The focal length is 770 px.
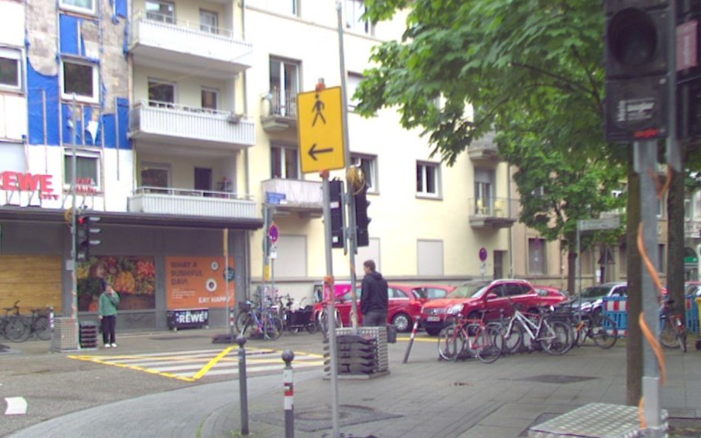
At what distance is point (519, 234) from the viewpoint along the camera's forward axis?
39214 mm

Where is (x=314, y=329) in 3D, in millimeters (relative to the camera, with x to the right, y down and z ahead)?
(-1114, 3303, 23610)

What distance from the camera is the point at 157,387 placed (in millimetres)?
12024

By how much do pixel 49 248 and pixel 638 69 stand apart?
22.4m

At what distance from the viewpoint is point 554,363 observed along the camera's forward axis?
45.4 feet

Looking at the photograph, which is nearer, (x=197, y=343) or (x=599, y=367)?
(x=599, y=367)

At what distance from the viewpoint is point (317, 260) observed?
30.4 meters

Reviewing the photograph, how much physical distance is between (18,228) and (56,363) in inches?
321

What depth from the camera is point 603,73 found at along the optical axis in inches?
138

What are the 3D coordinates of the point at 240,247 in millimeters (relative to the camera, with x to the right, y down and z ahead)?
(-3992, 1027, 27879)

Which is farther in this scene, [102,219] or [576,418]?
[102,219]

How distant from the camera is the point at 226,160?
28603 mm

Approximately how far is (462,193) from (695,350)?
70.4ft

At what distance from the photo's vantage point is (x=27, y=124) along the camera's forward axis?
23.3 m

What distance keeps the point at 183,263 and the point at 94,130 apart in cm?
517

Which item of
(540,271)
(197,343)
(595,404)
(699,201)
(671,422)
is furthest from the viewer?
(699,201)

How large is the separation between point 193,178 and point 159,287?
470cm

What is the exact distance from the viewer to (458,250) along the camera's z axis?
36.0 m

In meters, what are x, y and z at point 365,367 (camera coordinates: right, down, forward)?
(0.23, 2.27, 12.00)

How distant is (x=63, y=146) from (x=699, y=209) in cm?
4272

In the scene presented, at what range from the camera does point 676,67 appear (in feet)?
11.7

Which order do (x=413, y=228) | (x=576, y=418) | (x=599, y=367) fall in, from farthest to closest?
(x=413, y=228), (x=599, y=367), (x=576, y=418)
